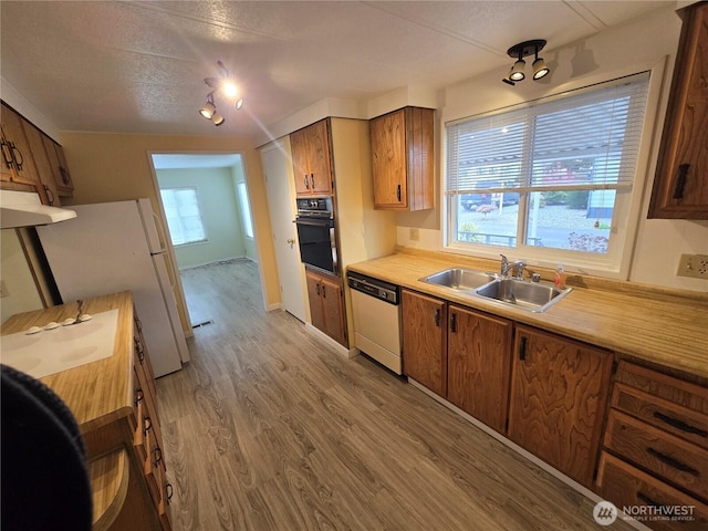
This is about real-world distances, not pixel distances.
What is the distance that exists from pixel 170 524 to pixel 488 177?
2.83 metres

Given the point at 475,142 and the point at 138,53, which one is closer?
the point at 138,53

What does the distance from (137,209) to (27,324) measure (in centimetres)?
109

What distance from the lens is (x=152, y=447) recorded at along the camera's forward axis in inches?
54.9

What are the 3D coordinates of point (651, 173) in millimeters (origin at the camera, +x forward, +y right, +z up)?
(1521, 1529, 475)

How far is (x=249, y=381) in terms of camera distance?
2623 millimetres

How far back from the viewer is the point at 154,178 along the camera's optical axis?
3117 mm

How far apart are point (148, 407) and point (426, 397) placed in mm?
1833

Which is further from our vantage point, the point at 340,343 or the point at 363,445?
the point at 340,343

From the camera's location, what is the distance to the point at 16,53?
4.33 ft

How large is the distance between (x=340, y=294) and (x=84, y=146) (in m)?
2.75

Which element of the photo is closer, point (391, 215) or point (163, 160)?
point (391, 215)

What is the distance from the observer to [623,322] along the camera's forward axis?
54.4 inches

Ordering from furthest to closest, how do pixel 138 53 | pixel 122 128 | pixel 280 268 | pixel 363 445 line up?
pixel 280 268 → pixel 122 128 → pixel 363 445 → pixel 138 53

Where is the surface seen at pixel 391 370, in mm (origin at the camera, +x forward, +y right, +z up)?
(2559, 321, -905)

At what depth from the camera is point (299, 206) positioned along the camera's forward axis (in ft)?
9.99

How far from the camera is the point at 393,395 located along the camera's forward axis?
232 cm

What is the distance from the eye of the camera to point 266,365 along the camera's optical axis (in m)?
2.84

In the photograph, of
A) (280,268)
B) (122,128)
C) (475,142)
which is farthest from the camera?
(280,268)

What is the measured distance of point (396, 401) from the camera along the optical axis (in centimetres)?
226

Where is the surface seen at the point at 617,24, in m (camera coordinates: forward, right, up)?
(1.49, 1.33, 1.21)

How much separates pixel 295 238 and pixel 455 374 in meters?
2.17

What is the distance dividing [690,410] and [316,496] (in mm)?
1714
